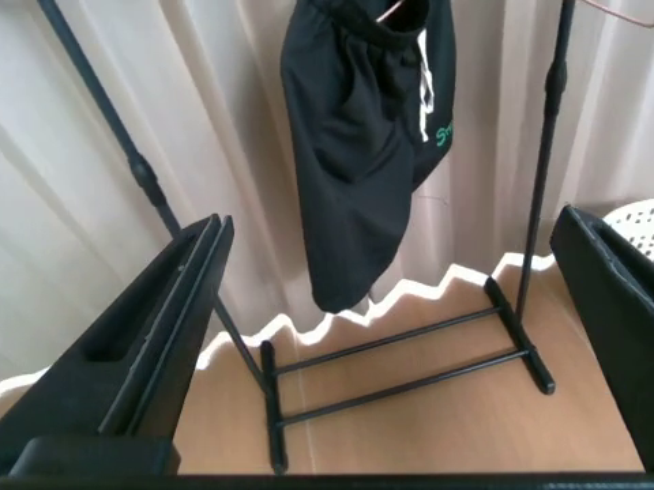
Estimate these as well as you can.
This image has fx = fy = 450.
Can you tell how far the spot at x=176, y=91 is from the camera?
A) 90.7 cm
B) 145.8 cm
A) 90.7 cm
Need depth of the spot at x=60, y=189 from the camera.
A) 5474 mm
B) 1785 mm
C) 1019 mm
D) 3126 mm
C) 1019 mm
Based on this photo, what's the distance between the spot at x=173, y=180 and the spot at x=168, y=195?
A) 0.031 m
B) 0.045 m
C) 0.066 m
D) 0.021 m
B) 0.045 m
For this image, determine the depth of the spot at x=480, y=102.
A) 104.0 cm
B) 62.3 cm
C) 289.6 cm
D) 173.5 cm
A) 104.0 cm
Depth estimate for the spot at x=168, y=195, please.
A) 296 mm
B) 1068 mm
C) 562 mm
B) 1068 mm
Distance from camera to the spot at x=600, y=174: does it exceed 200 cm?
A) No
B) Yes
A) No
